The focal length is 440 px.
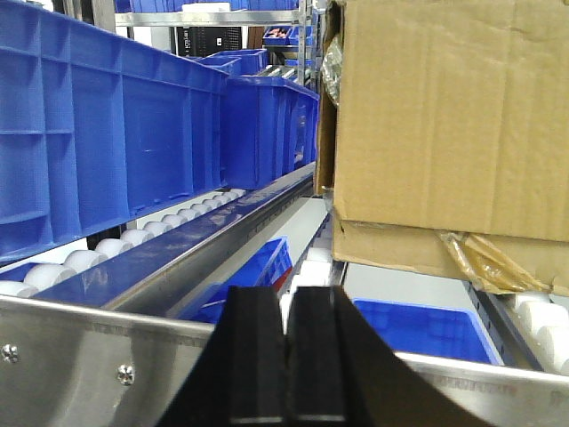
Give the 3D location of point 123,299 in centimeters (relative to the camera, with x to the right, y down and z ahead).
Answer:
(-7.8, 4.8, 20.9)

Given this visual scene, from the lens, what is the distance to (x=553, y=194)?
0.29m

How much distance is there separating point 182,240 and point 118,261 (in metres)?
0.06

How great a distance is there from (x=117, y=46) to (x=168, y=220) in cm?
18.0

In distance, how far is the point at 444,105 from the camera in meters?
0.30

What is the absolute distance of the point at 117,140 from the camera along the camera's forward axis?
0.38 metres

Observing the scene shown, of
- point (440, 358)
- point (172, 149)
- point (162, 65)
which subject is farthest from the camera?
point (172, 149)

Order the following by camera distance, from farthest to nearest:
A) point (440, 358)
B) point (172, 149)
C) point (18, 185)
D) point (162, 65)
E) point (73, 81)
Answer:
point (172, 149) → point (162, 65) → point (73, 81) → point (18, 185) → point (440, 358)

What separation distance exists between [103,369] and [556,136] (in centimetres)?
29.0

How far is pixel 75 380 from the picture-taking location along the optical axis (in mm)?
193

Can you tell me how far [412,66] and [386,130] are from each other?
0.151 feet

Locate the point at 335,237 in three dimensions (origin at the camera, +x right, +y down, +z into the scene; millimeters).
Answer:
(38, 30, 345)

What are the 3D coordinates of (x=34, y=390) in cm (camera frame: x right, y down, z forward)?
(-11.4, 8.7, 19.9)

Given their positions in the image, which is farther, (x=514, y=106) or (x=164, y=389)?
(x=514, y=106)

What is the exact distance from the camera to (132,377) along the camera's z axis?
187mm

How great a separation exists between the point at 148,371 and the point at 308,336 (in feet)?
0.39

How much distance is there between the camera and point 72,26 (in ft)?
1.03

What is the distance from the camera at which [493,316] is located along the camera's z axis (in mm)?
313

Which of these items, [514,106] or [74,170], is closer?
[514,106]

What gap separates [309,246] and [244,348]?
31.8 cm

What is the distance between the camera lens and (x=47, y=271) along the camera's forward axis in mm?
300

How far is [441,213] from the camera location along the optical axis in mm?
308

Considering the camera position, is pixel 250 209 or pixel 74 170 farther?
pixel 250 209
